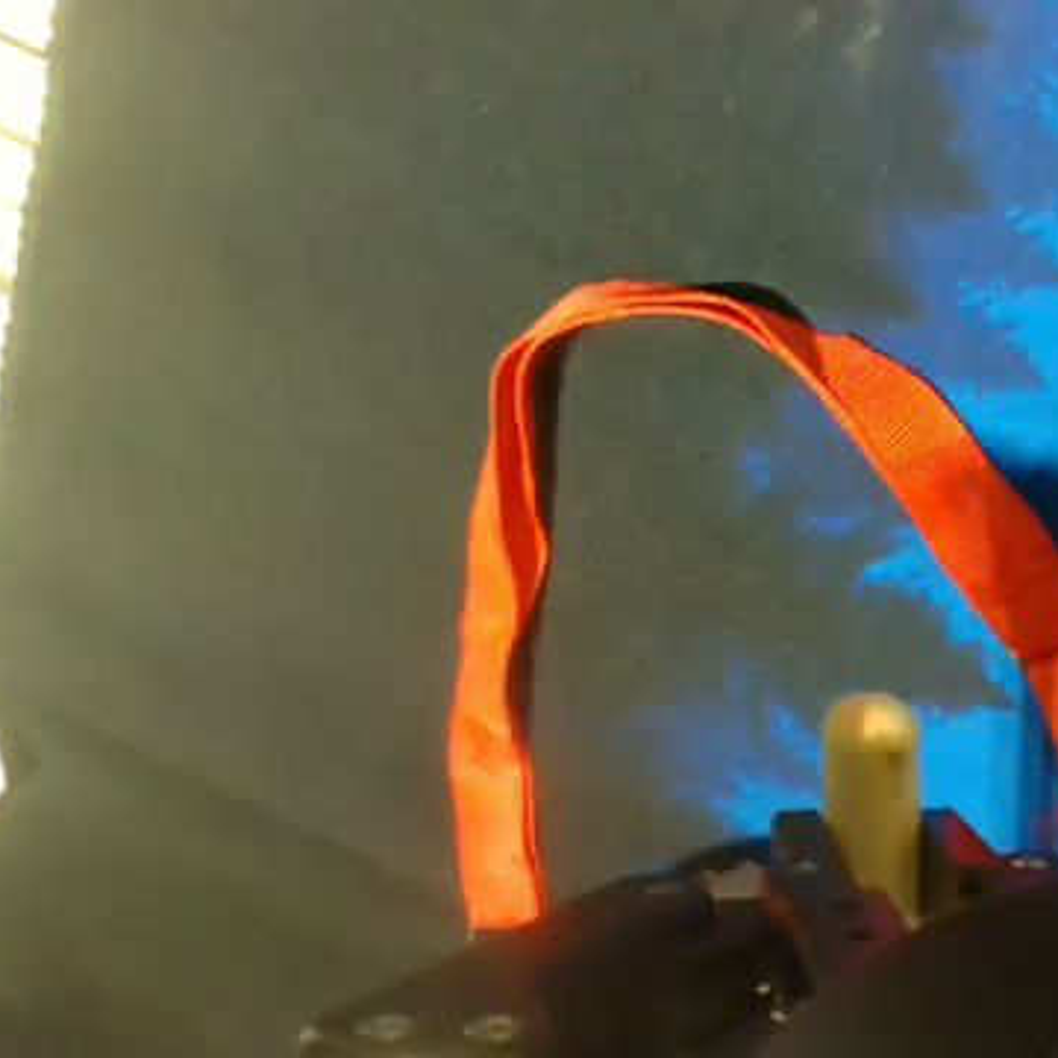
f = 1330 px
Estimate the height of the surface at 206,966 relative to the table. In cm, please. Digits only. 0
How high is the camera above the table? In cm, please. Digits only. 33
